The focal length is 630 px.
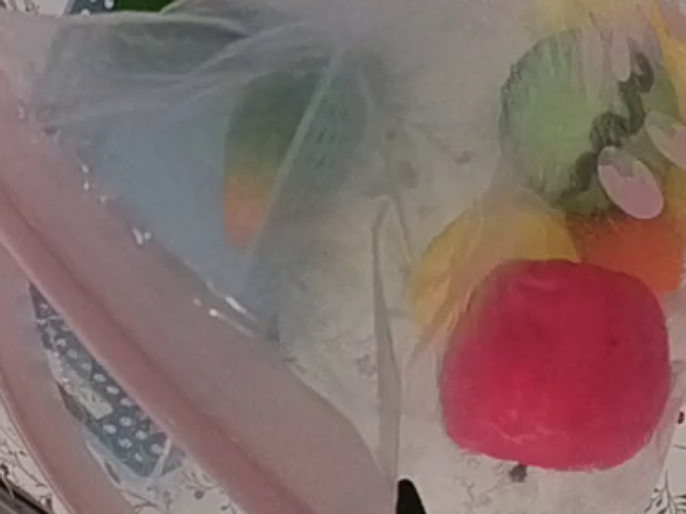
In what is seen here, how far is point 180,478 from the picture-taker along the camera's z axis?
440mm

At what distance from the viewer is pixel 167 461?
1.188ft

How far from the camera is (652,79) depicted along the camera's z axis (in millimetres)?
272

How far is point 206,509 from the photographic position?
43.4cm
